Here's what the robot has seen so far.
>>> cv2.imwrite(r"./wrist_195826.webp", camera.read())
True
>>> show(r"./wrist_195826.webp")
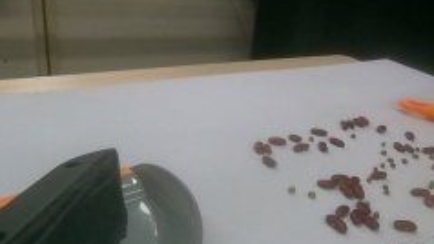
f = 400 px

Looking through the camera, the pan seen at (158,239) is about 23.4 cm away.
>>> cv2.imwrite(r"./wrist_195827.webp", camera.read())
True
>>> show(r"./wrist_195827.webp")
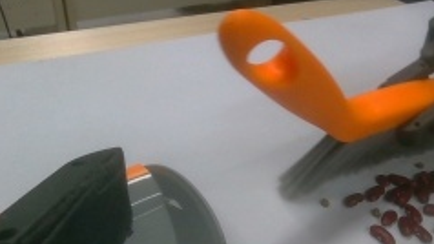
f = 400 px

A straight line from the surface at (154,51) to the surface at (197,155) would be 15.8 cm long.
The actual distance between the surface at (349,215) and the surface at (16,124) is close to 23.3 cm.
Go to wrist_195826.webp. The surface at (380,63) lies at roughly 68.9 cm from the camera.
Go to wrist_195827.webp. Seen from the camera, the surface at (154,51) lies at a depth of 39.7 cm.
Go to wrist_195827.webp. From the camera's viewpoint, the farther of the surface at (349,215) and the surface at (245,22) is the surface at (349,215).
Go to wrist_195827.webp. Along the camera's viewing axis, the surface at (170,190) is 22.4 cm out.
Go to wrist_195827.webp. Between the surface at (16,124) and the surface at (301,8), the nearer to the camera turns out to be the surface at (16,124).
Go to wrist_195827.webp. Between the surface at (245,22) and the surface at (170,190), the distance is 11.2 cm.
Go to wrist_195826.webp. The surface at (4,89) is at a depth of 46.3 cm.
